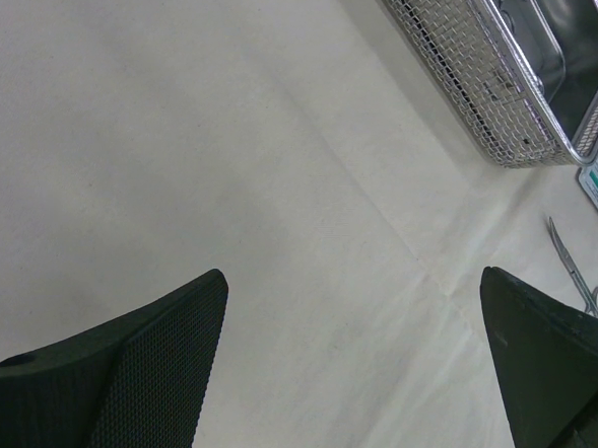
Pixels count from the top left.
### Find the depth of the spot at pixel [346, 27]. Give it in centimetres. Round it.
28 cm.

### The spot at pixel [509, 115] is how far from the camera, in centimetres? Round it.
28 cm.

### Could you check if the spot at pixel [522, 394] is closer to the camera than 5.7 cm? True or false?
False.

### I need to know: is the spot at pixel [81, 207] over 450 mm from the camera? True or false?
False.

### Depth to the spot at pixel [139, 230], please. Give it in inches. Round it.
8 in.

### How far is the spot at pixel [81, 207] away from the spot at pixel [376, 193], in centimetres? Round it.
16 cm.

